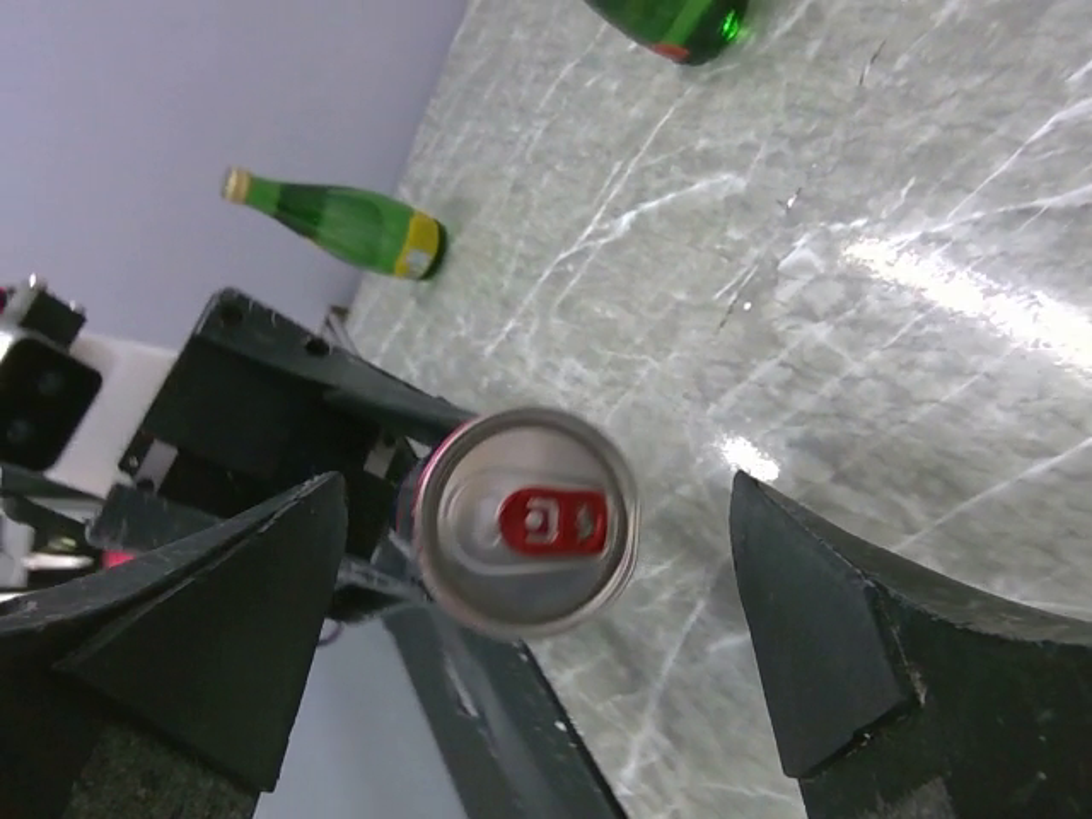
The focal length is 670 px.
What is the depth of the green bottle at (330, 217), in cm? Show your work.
Real span ≈ 18.3 cm
Edge pixels: (226, 183), (442, 254)
Span in the image = √((442 − 226)² + (254 − 183)²) = 227 px
Distance from the camera = focal length × real span ÷ span in the image = 670 × 18.3 ÷ 227 = 54.0 cm
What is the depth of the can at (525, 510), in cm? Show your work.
Real span ≈ 5.1 cm
Edge pixels: (525, 408), (525, 637)
Span in the image = 637 − 408 = 229 px
Distance from the camera = focal length × real span ÷ span in the image = 670 × 5.1 ÷ 229 = 14.9 cm
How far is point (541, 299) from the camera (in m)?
0.49
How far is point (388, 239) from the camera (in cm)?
58.4
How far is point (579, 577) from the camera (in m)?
0.15
